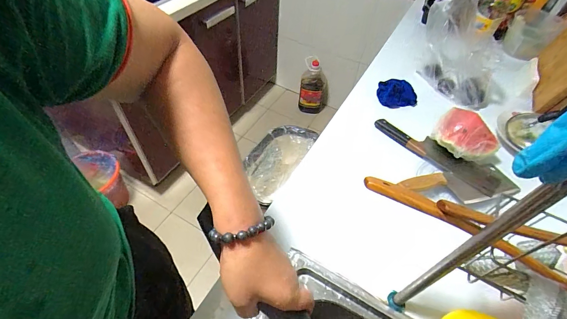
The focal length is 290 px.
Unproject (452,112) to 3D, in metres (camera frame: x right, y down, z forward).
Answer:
(0.400, -0.111, 0.688)

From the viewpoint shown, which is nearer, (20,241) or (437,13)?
(20,241)

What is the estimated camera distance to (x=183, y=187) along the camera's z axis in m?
1.55

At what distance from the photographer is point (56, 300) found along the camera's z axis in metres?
0.21

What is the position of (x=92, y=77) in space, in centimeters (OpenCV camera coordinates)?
(-14.2, -6.1, 21.7)

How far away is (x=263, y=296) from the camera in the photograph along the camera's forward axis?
0.916 feet

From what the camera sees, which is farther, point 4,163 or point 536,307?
point 536,307

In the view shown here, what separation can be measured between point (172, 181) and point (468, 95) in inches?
53.89

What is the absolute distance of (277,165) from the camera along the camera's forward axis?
32.95 inches

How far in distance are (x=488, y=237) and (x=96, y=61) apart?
1.221 feet

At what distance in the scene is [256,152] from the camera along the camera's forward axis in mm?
747

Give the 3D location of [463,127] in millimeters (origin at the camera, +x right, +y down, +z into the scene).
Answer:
(393, -70, 634)

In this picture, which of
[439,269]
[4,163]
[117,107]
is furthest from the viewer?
[117,107]

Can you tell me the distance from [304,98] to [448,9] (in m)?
1.14

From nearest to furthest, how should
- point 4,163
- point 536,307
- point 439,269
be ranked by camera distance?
point 4,163, point 536,307, point 439,269

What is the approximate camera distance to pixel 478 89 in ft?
2.56

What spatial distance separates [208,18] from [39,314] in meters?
1.25

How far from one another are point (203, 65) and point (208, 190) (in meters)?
0.14

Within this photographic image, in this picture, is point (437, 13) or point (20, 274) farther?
point (437, 13)

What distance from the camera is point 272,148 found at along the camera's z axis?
791 millimetres

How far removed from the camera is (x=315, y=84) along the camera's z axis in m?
1.77

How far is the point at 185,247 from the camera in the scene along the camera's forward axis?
55.67 inches

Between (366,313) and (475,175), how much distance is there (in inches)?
15.23
